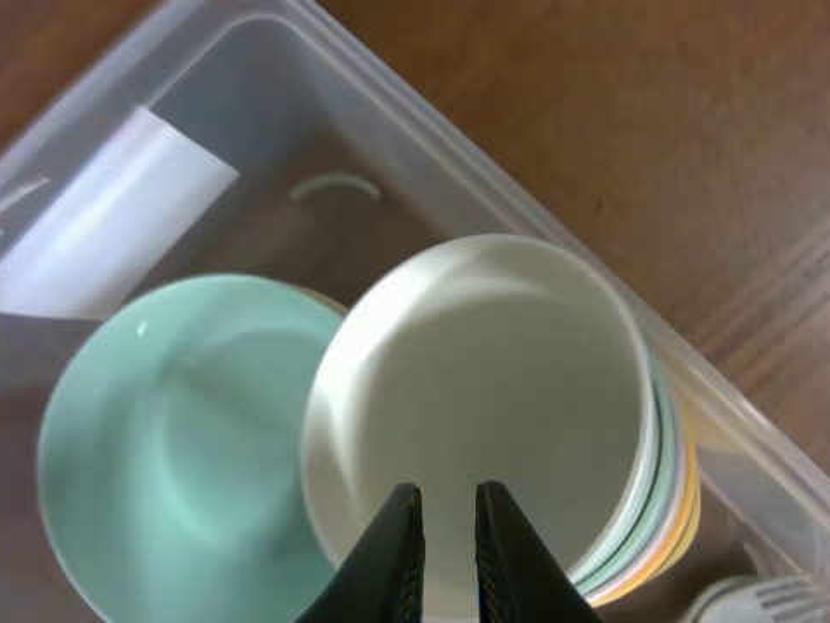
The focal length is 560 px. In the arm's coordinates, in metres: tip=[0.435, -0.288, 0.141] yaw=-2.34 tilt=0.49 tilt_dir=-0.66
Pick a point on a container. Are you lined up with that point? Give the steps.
Container: at (239, 153)
Where the gripper would land: (473, 404)
Offset right in the image ≈ -0.090 m
Offset up in the image ≈ 0.098 m
Image right, in the arm's axes = (cos(yaw), sin(yaw)) = (cos(-2.34), sin(-2.34)) = (-0.696, -0.718)
Image up, in the arm's axes = (-sin(yaw), cos(yaw)) = (0.718, -0.696)
Move = offset right * image right + offset up * image up = -0.090 * (-0.696, -0.718) + 0.098 * (0.718, -0.696) = (0.133, -0.004) m
Goal = tip + move = (0.435, -0.288) + (0.133, -0.004) = (0.568, -0.292) m
Length of the move = sqrt(0.133^2 + (-0.004)^2) = 0.133 m
Lined up (within 0.02 m)? 0.133 >= 0.02, so no
